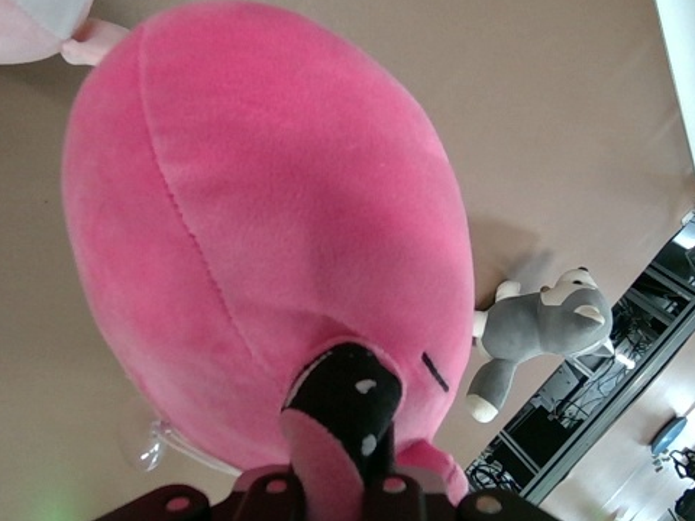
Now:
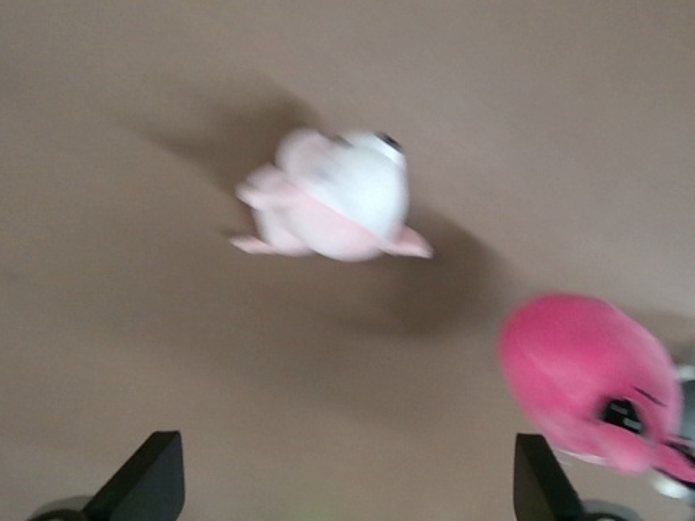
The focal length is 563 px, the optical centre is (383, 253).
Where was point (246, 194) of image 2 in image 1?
out of view
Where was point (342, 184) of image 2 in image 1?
out of view
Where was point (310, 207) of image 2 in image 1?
out of view
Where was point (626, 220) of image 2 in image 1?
[465, 99]
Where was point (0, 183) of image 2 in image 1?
out of view
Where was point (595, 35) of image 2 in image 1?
out of view
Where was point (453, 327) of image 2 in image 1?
hidden
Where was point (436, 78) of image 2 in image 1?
out of view
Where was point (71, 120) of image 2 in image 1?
out of view
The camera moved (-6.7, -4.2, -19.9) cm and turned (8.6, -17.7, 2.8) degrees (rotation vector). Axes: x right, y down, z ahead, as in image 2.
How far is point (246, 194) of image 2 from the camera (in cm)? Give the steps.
Match in image 1: out of view, so can't triangulate
Estimated depth ~ 46.7 cm
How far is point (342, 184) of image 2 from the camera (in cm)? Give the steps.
Match in image 1: out of view, so can't triangulate
Estimated depth ~ 43.4 cm
